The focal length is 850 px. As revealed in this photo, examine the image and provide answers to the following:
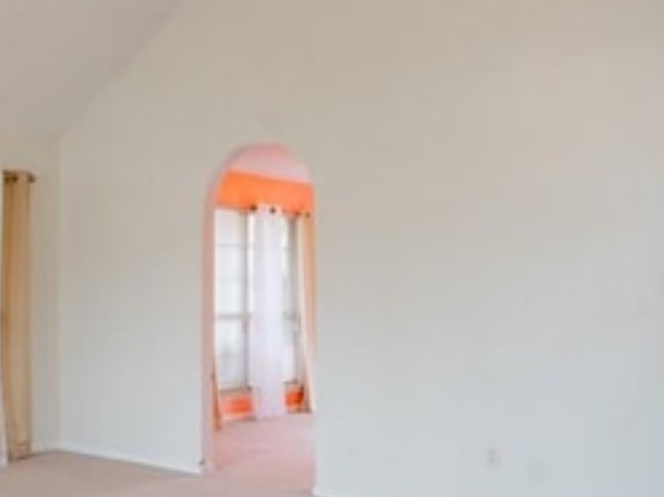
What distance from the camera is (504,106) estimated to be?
467 cm

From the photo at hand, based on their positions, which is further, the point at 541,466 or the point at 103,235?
the point at 103,235

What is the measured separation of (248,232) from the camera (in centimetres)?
869

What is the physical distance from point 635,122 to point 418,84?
1103 millimetres

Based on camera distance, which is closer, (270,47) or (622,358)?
(622,358)

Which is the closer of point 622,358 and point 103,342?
point 622,358

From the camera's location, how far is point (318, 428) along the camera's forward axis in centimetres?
504

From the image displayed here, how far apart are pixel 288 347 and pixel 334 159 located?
435 centimetres

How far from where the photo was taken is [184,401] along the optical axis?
5655 mm

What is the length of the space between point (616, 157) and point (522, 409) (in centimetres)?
125

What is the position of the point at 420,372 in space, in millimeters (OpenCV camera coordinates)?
(457, 683, 4787)

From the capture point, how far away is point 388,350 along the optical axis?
4888mm

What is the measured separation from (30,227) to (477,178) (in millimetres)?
3262

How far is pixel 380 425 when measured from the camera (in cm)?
488

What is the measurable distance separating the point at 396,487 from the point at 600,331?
4.39ft

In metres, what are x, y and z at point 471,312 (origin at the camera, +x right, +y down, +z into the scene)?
(0.69, 0.35, 4.66)

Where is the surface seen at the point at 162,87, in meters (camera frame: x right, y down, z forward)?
(-1.18, -1.10, 5.94)

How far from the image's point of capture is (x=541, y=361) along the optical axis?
4468mm

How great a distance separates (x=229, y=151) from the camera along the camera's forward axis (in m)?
5.61

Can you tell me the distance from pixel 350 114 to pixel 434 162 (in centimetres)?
59

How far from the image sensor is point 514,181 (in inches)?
182
